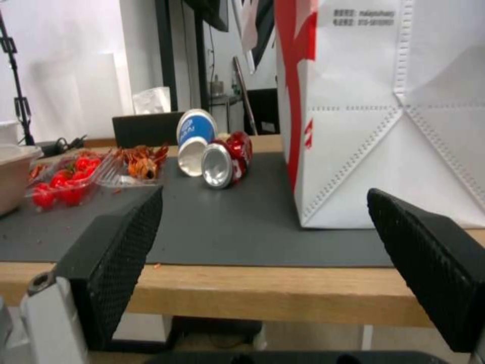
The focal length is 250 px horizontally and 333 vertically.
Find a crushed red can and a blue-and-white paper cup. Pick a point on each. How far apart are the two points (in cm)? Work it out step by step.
Crushed red can: at (226, 160), depth ≈ 39.4 cm
Blue-and-white paper cup: at (197, 127), depth ≈ 49.8 cm
Difference in the image plane ≈ 8.7 cm
Depth difference = 49.8 - 39.4 = 10.4 cm
Straight-line distance = √(difference in the image plane² + depth difference²) = √(8.7² + 10.4²) = 13.6 cm
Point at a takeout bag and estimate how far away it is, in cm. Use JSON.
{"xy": [381, 77], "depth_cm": 22.2}
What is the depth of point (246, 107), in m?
2.609
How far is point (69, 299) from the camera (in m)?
0.068
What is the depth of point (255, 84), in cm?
270.8
